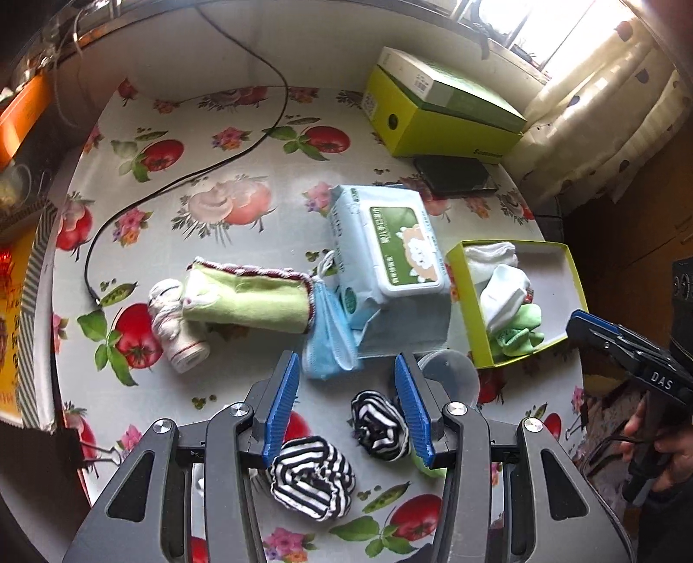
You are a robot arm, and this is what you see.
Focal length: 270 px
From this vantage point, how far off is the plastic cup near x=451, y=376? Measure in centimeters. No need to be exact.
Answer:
21
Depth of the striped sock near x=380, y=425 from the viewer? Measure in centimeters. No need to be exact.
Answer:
21
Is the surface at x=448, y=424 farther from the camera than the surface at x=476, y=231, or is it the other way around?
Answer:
surface at x=476, y=231
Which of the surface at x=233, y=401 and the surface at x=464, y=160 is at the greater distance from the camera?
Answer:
surface at x=464, y=160
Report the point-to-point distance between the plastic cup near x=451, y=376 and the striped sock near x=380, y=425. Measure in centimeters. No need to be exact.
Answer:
7
